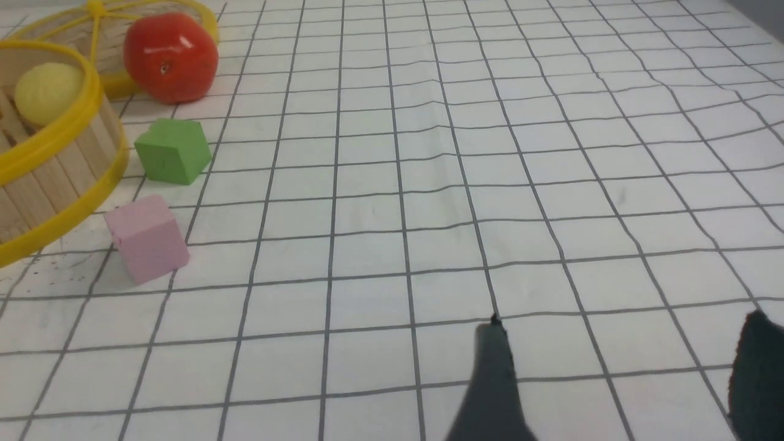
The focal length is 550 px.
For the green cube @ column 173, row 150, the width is 1.9 in.
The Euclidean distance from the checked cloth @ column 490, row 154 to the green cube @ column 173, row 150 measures 9.4 in.
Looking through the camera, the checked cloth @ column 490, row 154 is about 17.3 in away.
